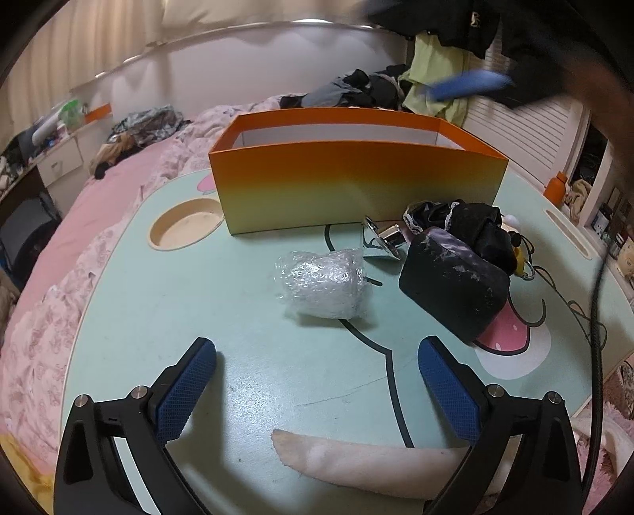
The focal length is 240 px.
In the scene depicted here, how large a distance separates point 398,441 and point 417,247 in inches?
3.67

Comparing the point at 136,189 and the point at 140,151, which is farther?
the point at 140,151

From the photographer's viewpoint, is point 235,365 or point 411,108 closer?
point 235,365

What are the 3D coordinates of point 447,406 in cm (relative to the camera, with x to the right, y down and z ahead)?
(4.9, 5.1, 7.2)

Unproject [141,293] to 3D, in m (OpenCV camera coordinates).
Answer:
(-0.124, 0.017, 0.139)

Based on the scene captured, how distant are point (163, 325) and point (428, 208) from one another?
189 millimetres

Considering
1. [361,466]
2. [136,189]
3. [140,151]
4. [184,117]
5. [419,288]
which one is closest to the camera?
[361,466]

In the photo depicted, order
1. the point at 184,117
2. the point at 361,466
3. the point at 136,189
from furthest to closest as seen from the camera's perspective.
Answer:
the point at 184,117 > the point at 136,189 > the point at 361,466

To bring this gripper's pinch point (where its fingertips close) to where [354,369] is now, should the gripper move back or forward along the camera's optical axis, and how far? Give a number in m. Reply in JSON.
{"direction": "back", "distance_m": 0.023}

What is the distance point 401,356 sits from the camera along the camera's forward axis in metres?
0.11

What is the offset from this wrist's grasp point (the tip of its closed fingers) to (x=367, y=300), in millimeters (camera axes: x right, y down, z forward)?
(29, -17, 5)

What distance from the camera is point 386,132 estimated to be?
242mm

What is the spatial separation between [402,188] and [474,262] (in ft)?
0.28

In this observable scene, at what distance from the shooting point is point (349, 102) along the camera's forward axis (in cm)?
89.0

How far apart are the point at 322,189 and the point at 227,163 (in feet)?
0.21

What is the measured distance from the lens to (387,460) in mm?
72

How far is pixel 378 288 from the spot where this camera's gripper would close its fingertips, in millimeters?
44

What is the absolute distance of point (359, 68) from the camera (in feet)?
3.48

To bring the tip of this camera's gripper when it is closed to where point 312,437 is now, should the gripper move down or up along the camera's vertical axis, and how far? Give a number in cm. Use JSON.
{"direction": "down", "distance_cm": 3.5}

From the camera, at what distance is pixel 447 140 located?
227mm

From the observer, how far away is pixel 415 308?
13.0 centimetres

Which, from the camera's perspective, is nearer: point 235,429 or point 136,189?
point 235,429

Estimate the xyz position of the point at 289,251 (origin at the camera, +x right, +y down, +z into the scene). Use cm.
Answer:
(-1.9, -1.2, 16.4)

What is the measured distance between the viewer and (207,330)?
122mm

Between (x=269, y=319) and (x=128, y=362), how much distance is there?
92 mm

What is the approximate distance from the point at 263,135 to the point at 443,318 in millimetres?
232

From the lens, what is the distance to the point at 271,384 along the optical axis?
0.10 metres
